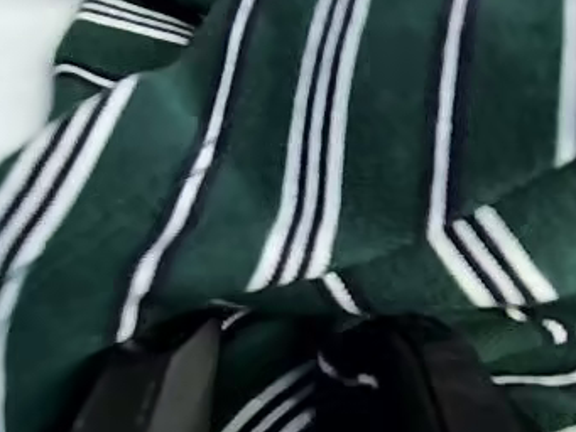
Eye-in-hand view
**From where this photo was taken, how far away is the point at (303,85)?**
~9.5 centimeters.

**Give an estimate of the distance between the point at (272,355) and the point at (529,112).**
~5.9 centimeters.

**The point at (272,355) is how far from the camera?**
~9.2 centimeters.

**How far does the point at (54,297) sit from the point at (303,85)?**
~5.5 centimeters.

